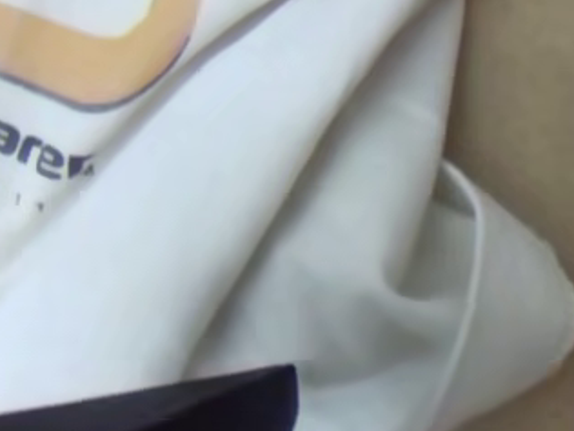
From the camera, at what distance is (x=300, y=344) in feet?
0.44

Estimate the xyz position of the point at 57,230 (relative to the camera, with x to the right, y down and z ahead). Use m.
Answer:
(-0.058, 0.003, 0.149)

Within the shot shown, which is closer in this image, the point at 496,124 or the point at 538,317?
the point at 538,317

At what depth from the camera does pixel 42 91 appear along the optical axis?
0.486 feet

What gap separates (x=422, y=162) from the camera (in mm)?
130

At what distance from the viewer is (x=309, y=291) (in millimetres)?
131

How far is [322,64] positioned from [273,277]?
46 mm

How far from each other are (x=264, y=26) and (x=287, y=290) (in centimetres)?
5.8

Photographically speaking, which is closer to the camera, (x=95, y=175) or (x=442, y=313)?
(x=442, y=313)

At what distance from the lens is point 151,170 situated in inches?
5.51

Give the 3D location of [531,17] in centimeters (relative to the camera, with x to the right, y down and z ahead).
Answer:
(5.9, -5.0, 14.1)

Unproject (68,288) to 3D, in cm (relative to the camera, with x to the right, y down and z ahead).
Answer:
(-5.4, 1.7, 14.5)

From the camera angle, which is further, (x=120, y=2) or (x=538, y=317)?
(x=120, y=2)

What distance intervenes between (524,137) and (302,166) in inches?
2.06

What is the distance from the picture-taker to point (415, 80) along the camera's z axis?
134 mm

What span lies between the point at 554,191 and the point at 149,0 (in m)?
0.10

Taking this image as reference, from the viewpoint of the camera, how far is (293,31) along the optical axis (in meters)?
0.13

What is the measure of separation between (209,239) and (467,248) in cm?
5.4

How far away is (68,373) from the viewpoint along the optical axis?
0.465ft

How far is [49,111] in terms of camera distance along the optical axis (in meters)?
0.15

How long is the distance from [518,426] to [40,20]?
15.3cm
